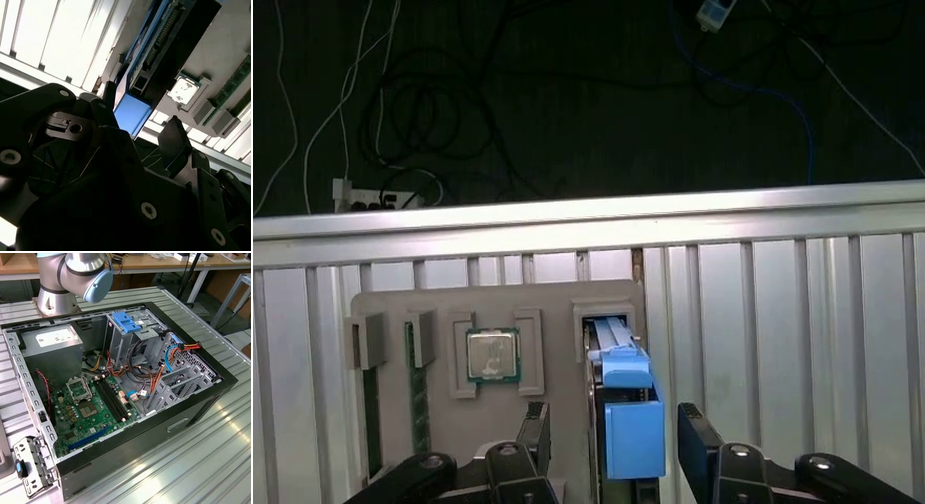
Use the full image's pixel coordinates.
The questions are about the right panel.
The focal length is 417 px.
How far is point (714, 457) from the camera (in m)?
0.108
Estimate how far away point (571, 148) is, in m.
1.126
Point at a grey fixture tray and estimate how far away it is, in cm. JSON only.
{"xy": [557, 300], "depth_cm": 29.4}
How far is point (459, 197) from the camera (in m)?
1.134
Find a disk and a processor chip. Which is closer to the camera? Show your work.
Disk: pixel (615, 363), depth ≈ 14.4 cm
Processor chip: pixel (493, 355), depth ≈ 28.1 cm
Depths: 14.4 < 28.1
Closer: disk
